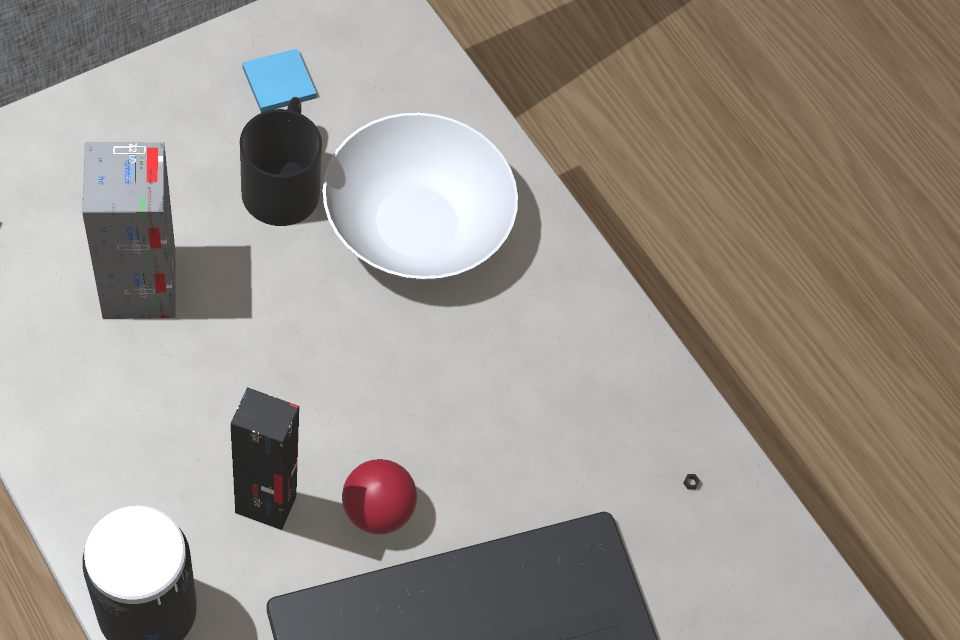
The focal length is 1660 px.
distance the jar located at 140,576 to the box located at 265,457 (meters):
0.14
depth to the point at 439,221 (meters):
1.65
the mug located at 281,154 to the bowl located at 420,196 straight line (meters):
0.14
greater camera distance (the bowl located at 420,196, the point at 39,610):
point at 39,610
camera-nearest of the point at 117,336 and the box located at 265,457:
box located at 265,457
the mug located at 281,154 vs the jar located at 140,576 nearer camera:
jar
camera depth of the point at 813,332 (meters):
2.54
